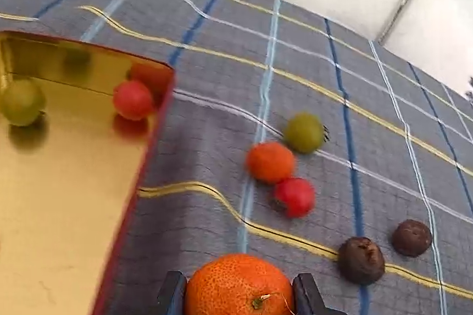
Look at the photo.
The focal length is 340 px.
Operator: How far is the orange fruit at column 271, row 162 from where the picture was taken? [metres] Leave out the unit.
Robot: 0.254
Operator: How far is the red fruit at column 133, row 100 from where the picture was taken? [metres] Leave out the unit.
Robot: 0.250
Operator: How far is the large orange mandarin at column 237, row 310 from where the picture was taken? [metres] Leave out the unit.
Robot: 0.100
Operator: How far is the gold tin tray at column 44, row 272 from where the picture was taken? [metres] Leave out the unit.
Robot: 0.177
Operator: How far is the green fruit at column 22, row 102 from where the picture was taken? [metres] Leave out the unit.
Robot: 0.208
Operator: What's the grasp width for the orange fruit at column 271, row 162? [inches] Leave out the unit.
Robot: 1.5
